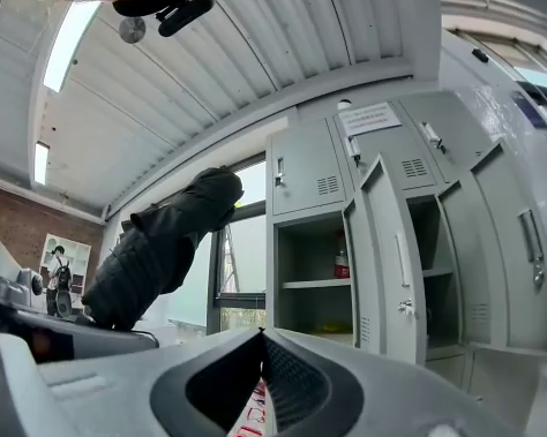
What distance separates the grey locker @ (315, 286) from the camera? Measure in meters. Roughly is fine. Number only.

0.53

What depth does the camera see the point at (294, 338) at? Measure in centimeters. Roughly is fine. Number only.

9

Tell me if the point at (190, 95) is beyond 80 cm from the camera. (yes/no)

Yes

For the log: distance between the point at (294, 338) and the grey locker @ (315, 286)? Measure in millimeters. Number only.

486

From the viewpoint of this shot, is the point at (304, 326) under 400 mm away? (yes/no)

No

